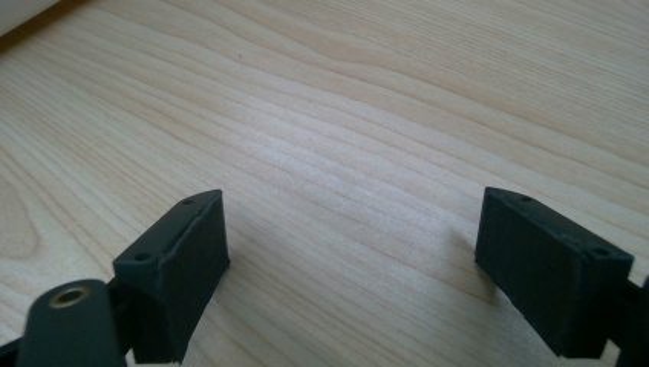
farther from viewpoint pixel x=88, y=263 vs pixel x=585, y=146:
pixel x=585, y=146
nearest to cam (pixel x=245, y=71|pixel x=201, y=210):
pixel x=201, y=210
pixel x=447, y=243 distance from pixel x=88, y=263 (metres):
0.115
